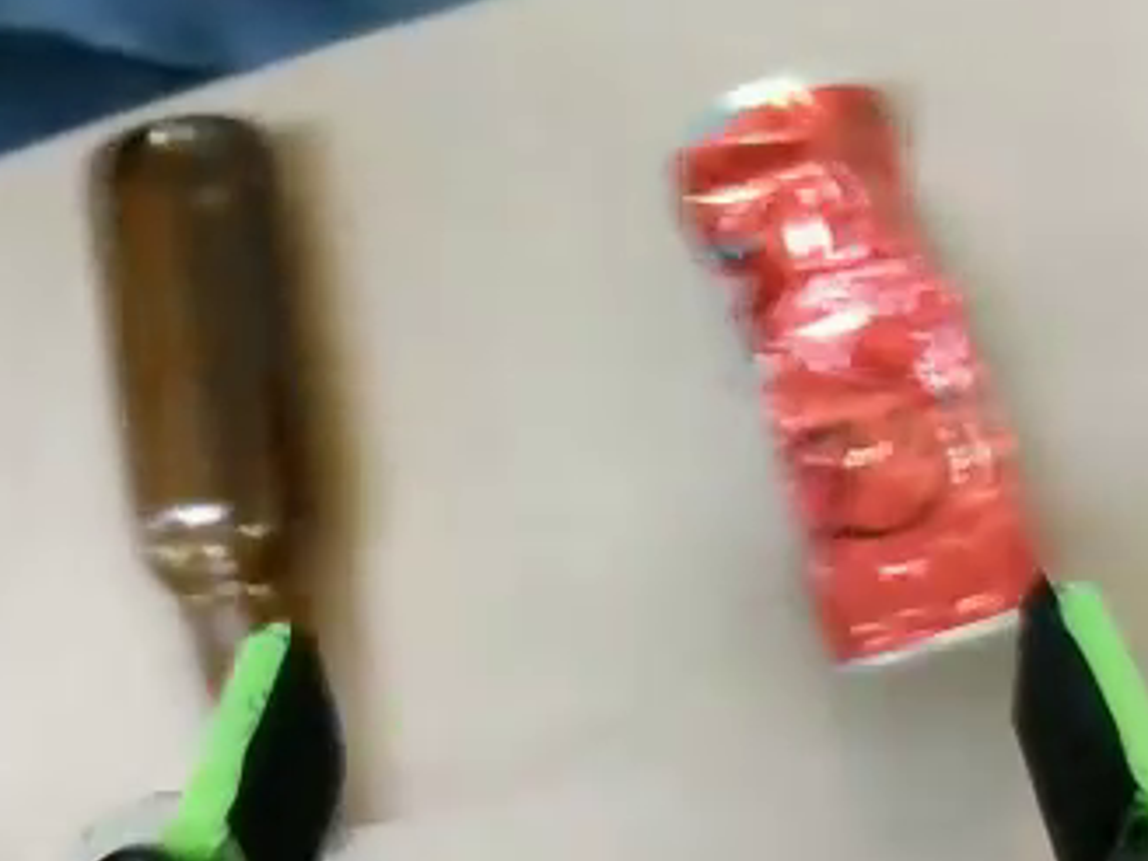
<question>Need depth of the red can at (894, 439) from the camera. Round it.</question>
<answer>Along the camera's viewing axis, the red can at (894, 439) is 26 cm out.</answer>
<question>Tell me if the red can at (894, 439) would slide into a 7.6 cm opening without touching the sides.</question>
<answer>Yep</answer>
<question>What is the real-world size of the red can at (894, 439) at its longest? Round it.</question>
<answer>The estimate for the length of the red can at (894, 439) is 13 cm.</answer>
